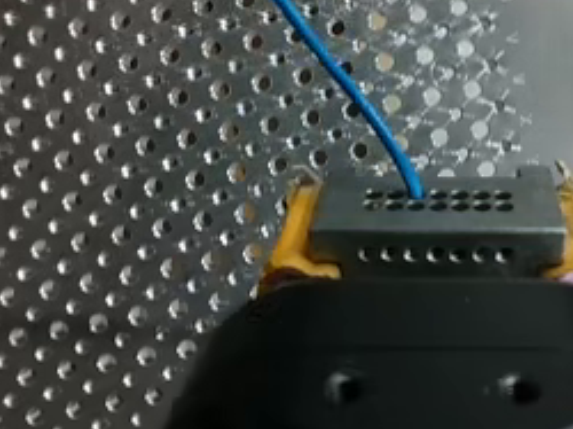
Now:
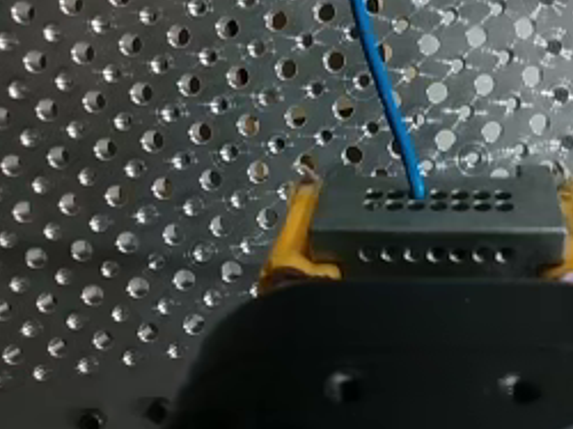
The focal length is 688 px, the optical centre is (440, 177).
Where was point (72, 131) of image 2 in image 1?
[85, 178]
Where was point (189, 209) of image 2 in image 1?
[183, 246]
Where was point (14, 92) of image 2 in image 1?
[35, 145]
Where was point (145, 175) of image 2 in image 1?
[146, 217]
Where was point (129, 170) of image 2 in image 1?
[133, 212]
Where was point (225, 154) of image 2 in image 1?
[216, 198]
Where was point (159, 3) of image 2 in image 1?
[162, 70]
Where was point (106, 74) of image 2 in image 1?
[115, 130]
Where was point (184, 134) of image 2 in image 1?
[181, 182]
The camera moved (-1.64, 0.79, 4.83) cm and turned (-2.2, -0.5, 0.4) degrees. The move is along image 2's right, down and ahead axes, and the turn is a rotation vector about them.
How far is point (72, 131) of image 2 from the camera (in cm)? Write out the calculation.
Same point in image 1: (85, 178)
Lens distortion: small
Corrected for the turn = (85, 178) rotated by (2.2, 0.5, -0.4) degrees = (92, 154)
Parallax in y = 154 - 131 = 23 px
Pixels from centre = 154 - 177 = -23 px
Depth = (focal length × move down - pixels from centre × move ahead) / parallax = (688 × 0.79 - (-23) × 4.83) / 23 = (543.52 - (-111.09)) / 23 = 654.61 / 23 = 28.5 cm
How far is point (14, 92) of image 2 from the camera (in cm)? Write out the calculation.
Same point in image 1: (35, 145)
Lens distortion: small
Corrected for the turn = (35, 145) rotated by (2.2, 0.5, -0.4) degrees = (42, 121)
Parallax in y = 121 - 92 = 29 px
Pixels from centre = 121 - 177 = -56 px
Depth = (focal length × move down - pixels from centre × move ahead) / parallax = (688 × 0.79 - (-56) × 4.83) / 29 = (543.52 - (-270.48)) / 29 = 814 / 29 = 28.1 cm
